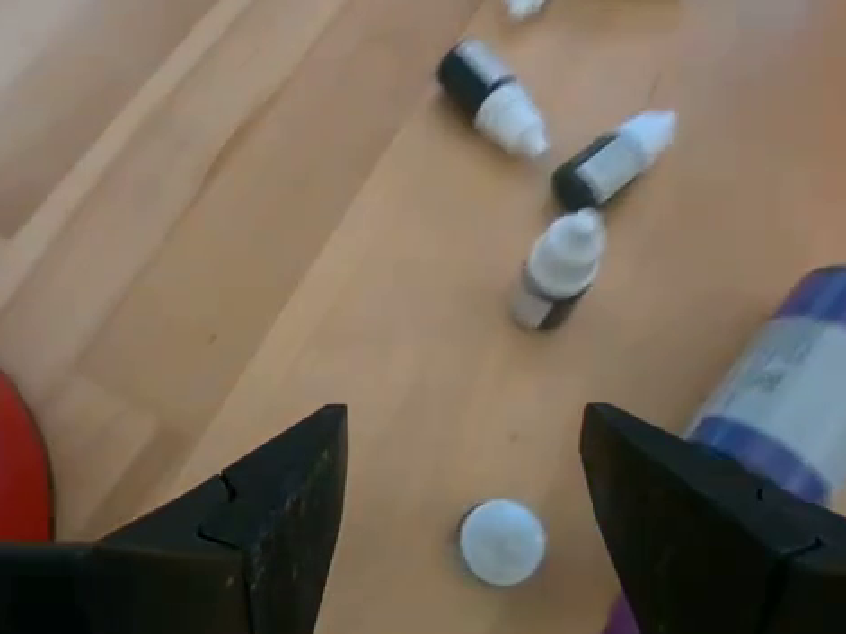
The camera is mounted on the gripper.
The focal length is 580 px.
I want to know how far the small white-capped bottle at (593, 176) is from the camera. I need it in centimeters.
17.7 centimeters
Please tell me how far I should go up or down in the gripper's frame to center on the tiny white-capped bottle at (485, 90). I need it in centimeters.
Up 6.4 centimeters
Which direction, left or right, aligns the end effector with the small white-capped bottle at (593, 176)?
Right
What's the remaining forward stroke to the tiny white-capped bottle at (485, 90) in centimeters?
11.0 centimeters
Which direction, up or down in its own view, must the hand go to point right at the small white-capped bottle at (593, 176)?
Up
